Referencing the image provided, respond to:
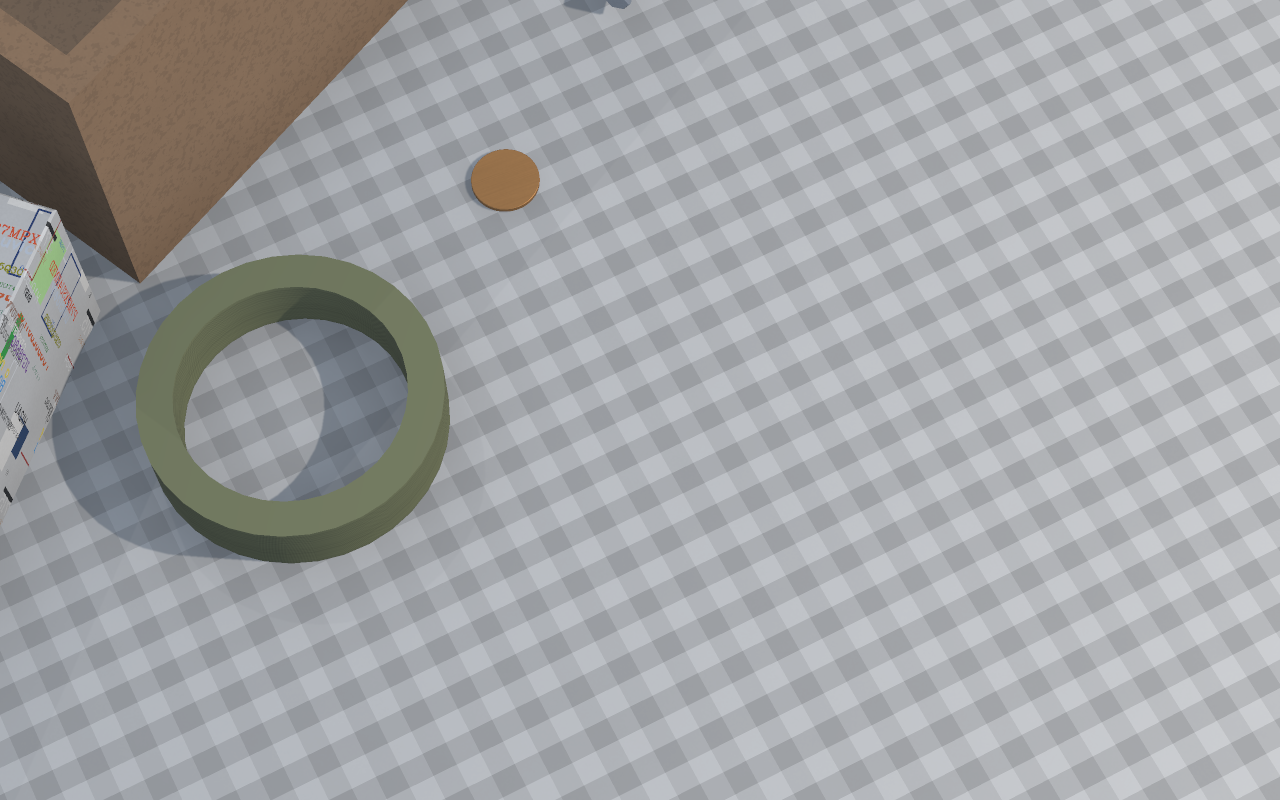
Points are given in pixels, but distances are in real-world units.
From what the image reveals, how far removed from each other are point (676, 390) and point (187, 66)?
191 mm

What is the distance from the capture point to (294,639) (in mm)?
856

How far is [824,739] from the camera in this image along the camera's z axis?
841mm

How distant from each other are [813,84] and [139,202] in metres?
0.237

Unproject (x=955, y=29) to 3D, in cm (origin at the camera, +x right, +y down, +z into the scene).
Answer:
(11.1, -13.1, 94.7)

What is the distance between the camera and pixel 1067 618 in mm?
857

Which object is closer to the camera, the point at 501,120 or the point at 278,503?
the point at 278,503

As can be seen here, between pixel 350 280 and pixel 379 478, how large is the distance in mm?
71

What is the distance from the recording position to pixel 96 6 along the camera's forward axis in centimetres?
95.0

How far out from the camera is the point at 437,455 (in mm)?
870

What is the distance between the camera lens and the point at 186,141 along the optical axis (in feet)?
2.872

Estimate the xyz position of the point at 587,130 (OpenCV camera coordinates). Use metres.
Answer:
(-0.018, -0.094, 0.931)

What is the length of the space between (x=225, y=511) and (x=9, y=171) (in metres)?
0.151

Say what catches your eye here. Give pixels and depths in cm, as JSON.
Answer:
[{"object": "coin", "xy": [505, 180], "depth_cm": 92.1}]

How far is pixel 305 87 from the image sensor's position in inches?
36.44

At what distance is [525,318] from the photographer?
0.902m

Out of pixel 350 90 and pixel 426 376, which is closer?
pixel 426 376
